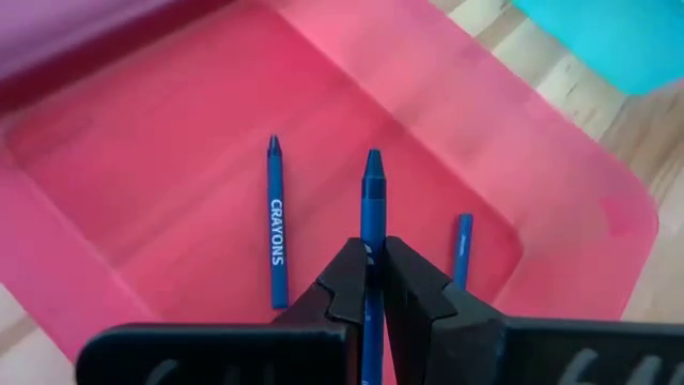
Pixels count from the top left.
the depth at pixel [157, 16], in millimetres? Approx. 191 mm.
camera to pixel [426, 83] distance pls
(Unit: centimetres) Approx. 19.1 cm.
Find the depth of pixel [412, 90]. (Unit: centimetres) Approx. 20.2 cm.
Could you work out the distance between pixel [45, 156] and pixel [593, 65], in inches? Approx. 14.6 in.
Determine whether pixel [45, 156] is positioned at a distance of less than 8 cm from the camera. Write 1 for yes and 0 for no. 0
